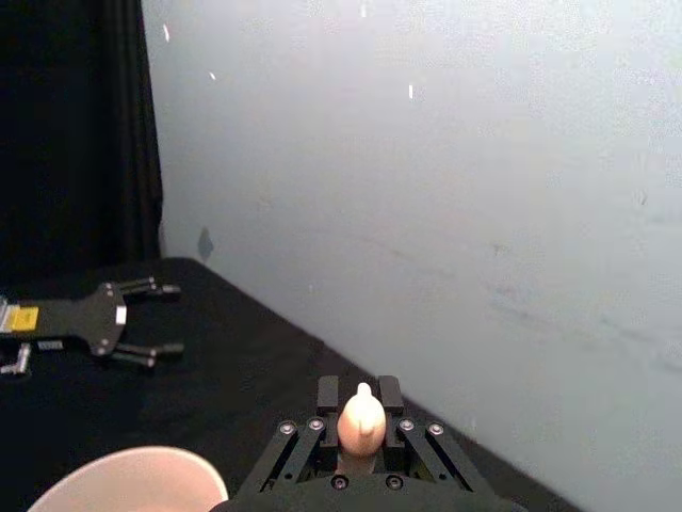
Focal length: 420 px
sensor-to-point at (x=118, y=292) distance:
16.3in
lens-to-cream-white cup at (x=129, y=478) distance:
12.6in
depth reading for the point at (x=331, y=239):
23.1in
depth to the point at (x=80, y=226):
36.6in
closer to camera (the point at (x=643, y=412) vs the point at (x=84, y=400)):
the point at (x=643, y=412)
range the point at (x=118, y=292) to the cream-white cup at (x=129, y=478):
6.9in
the point at (x=617, y=374) depth from viewpoint:
14.0in
camera range to the point at (x=653, y=27):
11.6in
